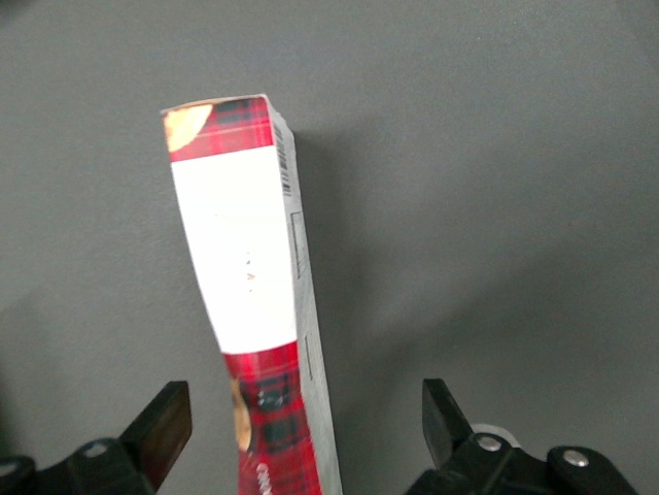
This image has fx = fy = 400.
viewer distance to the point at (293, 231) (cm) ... 16.8
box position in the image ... (258, 299)
